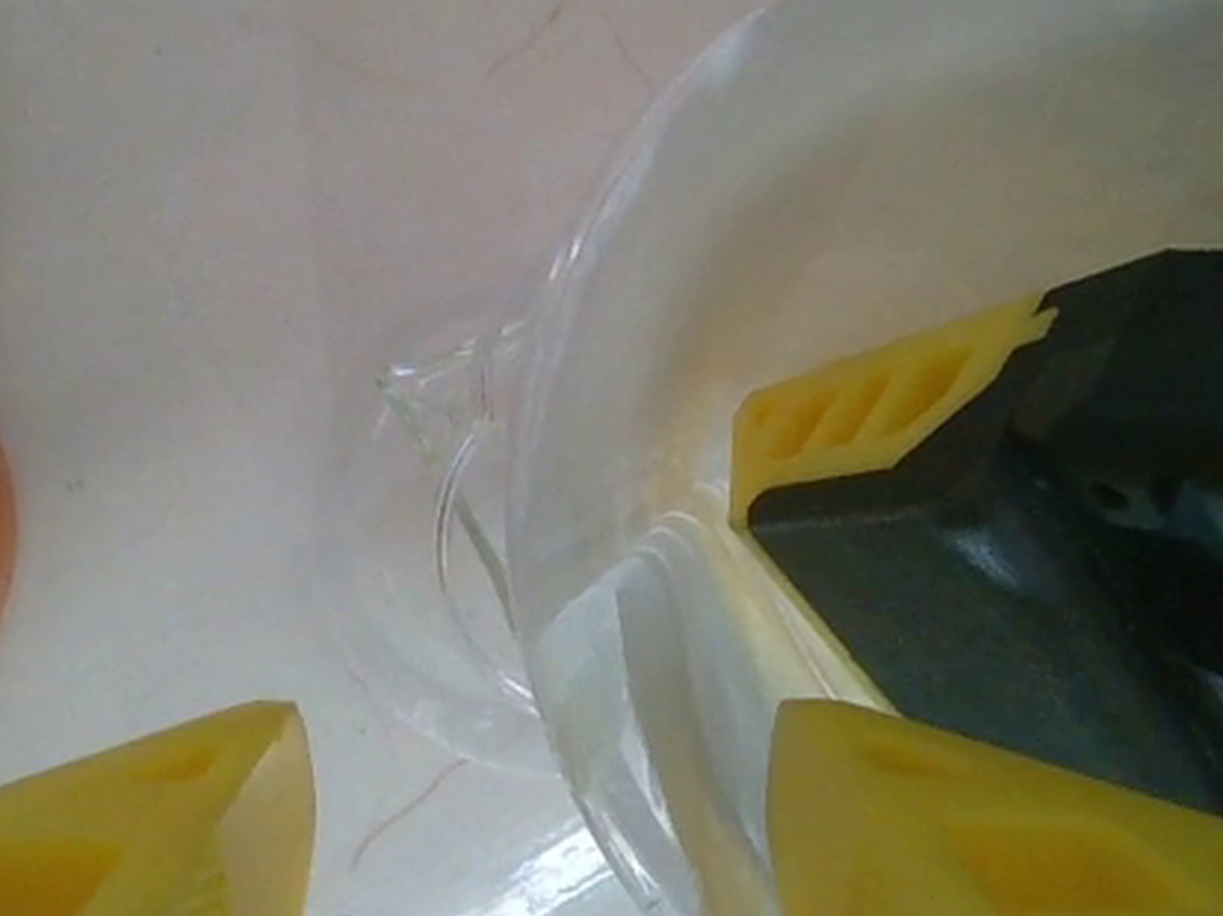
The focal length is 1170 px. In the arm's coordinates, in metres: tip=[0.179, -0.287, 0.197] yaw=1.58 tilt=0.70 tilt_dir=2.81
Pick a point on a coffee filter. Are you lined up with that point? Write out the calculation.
Coffee filter: pixel (994, 122)
Going straight down, the gripper lands at: (328, 637)
Error right in the image ≈ 0.059 m
Error up in the image ≈ 0.064 m
Image right, in the arm's axes = (cos(yaw), sin(yaw)) = (cos(1.58), sin(1.58)) = (-0.009, 1.000)
Image up, in the arm's axes = (-sin(yaw), cos(yaw)) = (-1.000, -0.009)
Move = error right × image right + error up × image up = 0.059 × (-0.009, 1.000) + 0.064 × (-1.000, -0.009) = (-0.065, 0.058) m
Goal = tip + move = (0.179, -0.287) + (-0.065, 0.058) = (0.114, -0.229) m
Length of the move = √((-0.065)² + 0.058²) = 0.087 m
Lined up (within 0.02 m)? 0.087 ≥ 0.02, so no
